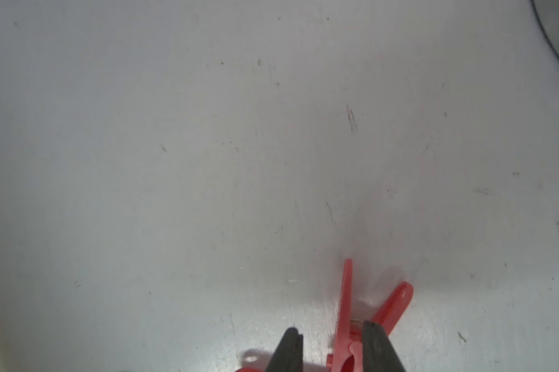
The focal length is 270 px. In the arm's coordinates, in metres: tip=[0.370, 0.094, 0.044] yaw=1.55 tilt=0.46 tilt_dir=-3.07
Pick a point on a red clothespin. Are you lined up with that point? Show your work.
Red clothespin: at (345, 360)
Where the gripper would land: (316, 295)
Error right in the image ≈ 0.012 m
Error up in the image ≈ -0.023 m
Image right, in the arm's axes = (cos(yaw), sin(yaw)) = (cos(1.55), sin(1.55)) = (0.021, 1.000)
Image up, in the arm's axes = (-sin(yaw), cos(yaw)) = (-1.000, 0.021)
Move = error right * image right + error up * image up = 0.012 * (0.021, 1.000) + (-0.023) * (-1.000, 0.021) = (0.023, 0.012) m
Goal = tip + move = (0.370, 0.094) + (0.023, 0.012) = (0.393, 0.106) m
Distance to move = sqrt(0.023^2 + 0.012^2) = 0.026 m
Lined up (within 0.02 m)? 0.026 >= 0.02, so no
